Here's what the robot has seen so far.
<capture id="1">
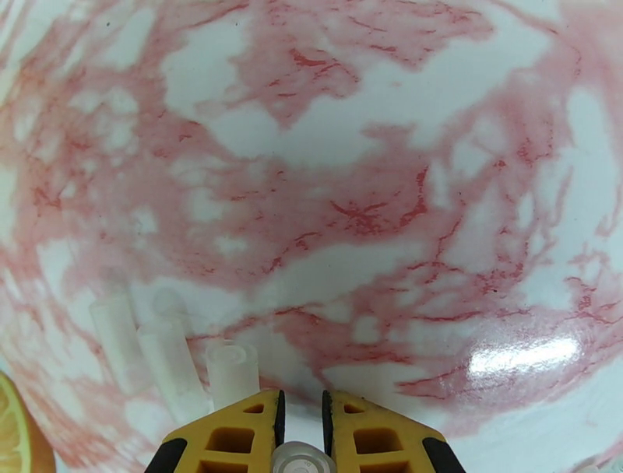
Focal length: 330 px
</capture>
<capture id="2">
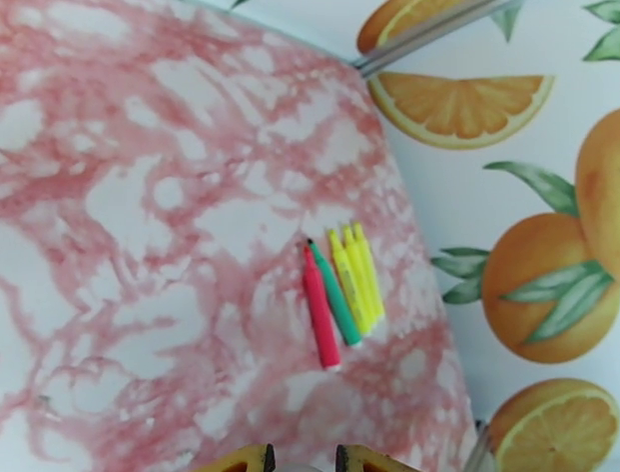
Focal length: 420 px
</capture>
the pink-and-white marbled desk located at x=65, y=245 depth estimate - 233 millimetres.
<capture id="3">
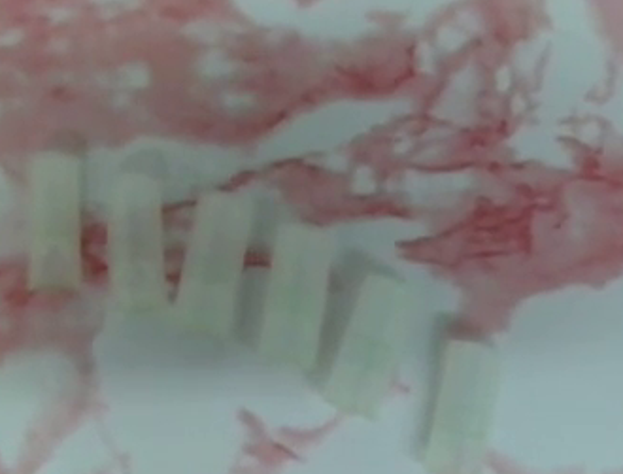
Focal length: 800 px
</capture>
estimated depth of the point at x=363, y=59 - 224 millimetres.
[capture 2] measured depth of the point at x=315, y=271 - 408 millimetres.
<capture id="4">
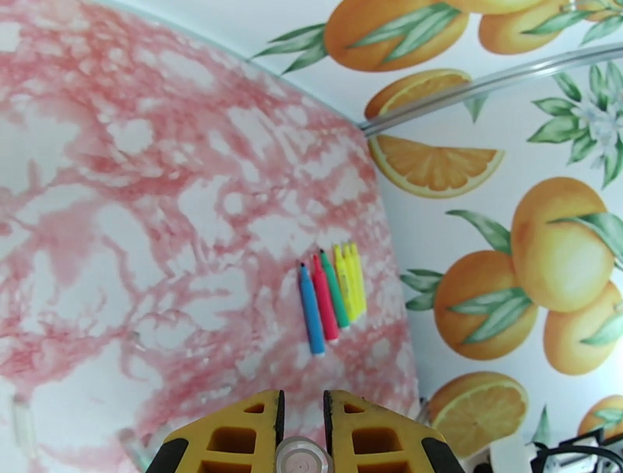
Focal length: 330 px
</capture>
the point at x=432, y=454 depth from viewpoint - 54 millimetres.
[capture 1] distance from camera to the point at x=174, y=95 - 81 millimetres.
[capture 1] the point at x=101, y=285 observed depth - 107 millimetres.
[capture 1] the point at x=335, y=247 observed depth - 79 millimetres.
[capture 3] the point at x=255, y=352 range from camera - 210 millimetres.
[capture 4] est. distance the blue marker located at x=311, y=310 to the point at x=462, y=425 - 641 millimetres.
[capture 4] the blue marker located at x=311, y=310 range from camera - 410 millimetres.
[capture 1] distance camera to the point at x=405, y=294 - 78 millimetres.
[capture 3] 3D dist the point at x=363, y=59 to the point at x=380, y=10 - 16 millimetres.
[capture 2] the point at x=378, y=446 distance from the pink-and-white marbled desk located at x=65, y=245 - 373 millimetres.
